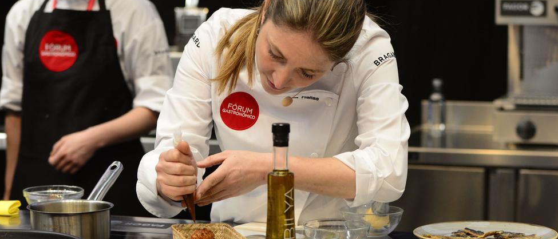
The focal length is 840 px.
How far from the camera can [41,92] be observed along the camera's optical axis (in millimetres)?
2880

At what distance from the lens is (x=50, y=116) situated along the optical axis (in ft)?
9.47

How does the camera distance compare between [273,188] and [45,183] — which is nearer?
[273,188]

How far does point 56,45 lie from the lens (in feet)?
9.36

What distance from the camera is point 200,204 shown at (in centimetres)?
168

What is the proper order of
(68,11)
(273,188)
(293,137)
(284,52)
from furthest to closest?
(68,11), (293,137), (284,52), (273,188)

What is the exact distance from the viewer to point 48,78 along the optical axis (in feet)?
9.36

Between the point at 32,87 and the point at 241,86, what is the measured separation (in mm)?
1242

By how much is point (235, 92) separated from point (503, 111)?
1.77m

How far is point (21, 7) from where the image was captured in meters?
2.98

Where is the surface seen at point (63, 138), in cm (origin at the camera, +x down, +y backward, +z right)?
(6, -274, -69)

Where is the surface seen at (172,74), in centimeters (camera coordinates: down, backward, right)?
(-16, -303, -38)

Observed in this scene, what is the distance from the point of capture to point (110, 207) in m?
1.65

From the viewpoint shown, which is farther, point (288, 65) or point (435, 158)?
point (435, 158)

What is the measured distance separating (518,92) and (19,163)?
2.03m

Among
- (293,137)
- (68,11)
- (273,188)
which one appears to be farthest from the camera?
(68,11)

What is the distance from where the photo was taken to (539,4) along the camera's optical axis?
3.35m

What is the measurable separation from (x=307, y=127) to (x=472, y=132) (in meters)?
2.11

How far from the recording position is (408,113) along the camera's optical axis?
157 inches

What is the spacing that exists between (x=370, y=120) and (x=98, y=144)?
1.23 metres

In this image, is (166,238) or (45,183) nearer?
(166,238)

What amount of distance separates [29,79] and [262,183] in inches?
59.5

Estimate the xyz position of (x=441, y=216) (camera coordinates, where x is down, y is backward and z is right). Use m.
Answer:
(0.38, -3.28, 0.63)
